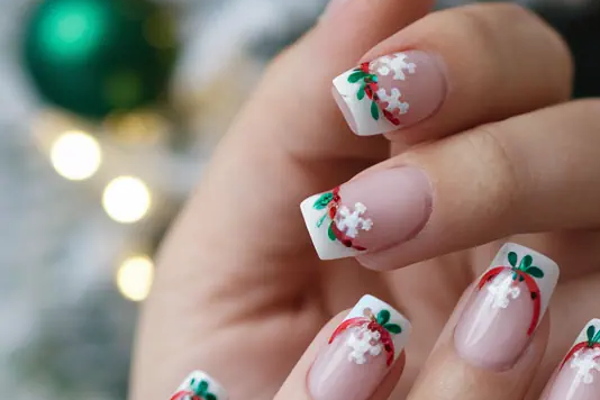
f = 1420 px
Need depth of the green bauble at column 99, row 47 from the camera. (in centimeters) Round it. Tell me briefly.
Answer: The z-distance from the camera to the green bauble at column 99, row 47 is 57 centimeters.
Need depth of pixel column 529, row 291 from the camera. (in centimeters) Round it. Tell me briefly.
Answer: The z-distance from the camera to pixel column 529, row 291 is 34 centimeters.
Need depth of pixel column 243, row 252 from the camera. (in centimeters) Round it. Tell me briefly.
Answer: The z-distance from the camera to pixel column 243, row 252 is 42 centimeters.
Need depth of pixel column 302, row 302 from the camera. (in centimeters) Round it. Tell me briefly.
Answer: The z-distance from the camera to pixel column 302, row 302 is 44 centimeters.
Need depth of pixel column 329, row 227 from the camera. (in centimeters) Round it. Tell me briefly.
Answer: The z-distance from the camera to pixel column 329, row 227 is 34 centimeters.
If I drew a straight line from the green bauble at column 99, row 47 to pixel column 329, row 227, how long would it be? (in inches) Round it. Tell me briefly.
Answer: The green bauble at column 99, row 47 and pixel column 329, row 227 are 11 inches apart.
